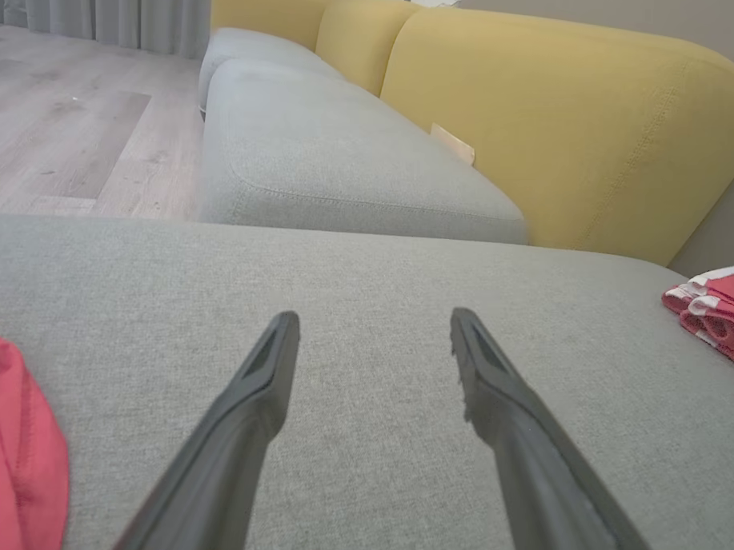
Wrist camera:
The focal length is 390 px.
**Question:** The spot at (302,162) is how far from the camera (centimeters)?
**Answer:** 59.1 centimeters

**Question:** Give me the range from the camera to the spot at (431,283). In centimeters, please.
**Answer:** 32.5 centimeters

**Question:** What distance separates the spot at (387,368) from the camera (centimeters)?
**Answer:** 22.6 centimeters

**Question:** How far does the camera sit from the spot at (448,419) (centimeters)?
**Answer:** 20.6 centimeters

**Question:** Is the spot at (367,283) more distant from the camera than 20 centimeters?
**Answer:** yes

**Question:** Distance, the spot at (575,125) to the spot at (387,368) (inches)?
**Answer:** 26.9 inches

